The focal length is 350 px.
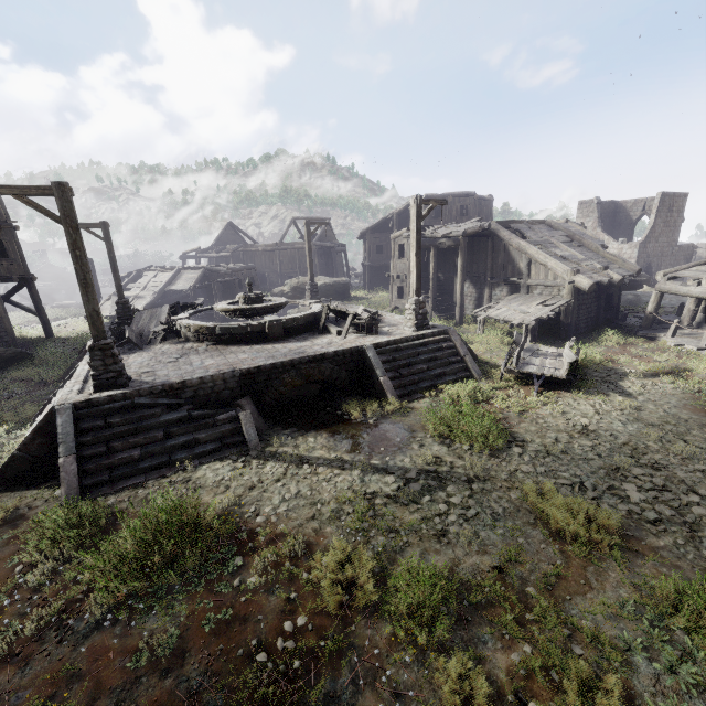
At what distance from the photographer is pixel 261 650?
14.6ft

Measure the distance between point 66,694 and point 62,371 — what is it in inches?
562

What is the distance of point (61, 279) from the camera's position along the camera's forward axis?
60844 mm

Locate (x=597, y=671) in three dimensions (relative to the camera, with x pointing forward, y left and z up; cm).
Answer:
(400, -277, -361)

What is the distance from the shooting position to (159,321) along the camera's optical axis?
13.3 meters

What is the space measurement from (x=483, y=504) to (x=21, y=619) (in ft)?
23.7

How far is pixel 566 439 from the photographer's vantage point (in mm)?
8562

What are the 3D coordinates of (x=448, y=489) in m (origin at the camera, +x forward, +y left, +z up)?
(7.00, -1.89, -2.70)

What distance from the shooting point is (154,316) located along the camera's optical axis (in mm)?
14883

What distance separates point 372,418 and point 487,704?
6.57 meters

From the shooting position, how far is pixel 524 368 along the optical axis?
11688 mm

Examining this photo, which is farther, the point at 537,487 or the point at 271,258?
the point at 271,258

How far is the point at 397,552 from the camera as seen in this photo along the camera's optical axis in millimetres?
5641

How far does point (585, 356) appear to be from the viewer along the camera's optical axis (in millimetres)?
13102

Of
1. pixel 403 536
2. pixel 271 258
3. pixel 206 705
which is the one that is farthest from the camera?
pixel 271 258

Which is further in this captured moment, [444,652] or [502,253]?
[502,253]

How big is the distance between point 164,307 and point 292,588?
13632 mm

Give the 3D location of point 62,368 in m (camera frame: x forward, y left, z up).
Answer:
(14.67, 12.08, -0.66)

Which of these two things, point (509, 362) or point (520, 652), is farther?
point (509, 362)

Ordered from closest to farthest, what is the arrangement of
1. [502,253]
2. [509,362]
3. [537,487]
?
1. [537,487]
2. [509,362]
3. [502,253]

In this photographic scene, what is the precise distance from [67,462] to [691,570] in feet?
36.3

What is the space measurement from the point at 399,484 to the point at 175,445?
5.26 metres

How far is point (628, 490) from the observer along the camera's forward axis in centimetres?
677
